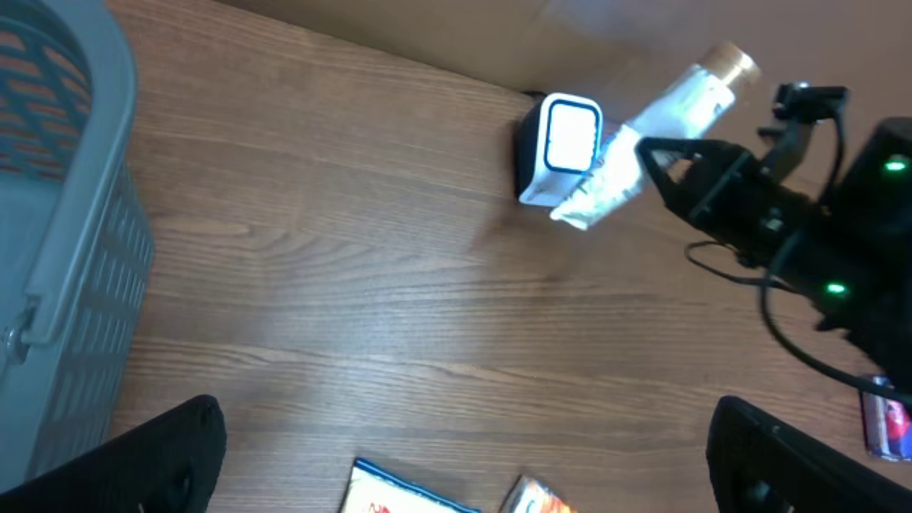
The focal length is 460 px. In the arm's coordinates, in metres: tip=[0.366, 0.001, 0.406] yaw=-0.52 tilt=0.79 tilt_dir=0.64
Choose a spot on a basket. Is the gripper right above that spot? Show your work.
Basket: pixel (74, 223)
Spot straight below the gripper: (303, 383)
Gap right in the picture ≈ -0.122 m
Gap up in the picture ≈ 0.072 m
Picture right, in the arm's axes = (cos(yaw), sin(yaw)) = (cos(-0.52), sin(-0.52)) = (0.868, -0.497)
Picture up, in the arm's axes = (-sin(yaw), cos(yaw)) = (0.497, 0.868)
Move = gap right × picture right + gap up × picture up = -0.122 × (0.868, -0.497) + 0.072 × (0.497, 0.868) = (-0.070, 0.123) m
New position = tip + move = (0.366, 0.001) + (-0.070, 0.123) = (0.296, 0.124) m
Length of the move = √((-0.070)² + 0.123²) = 0.142 m
Lined up (within 0.02 m)? 0.142 ≥ 0.02, so no
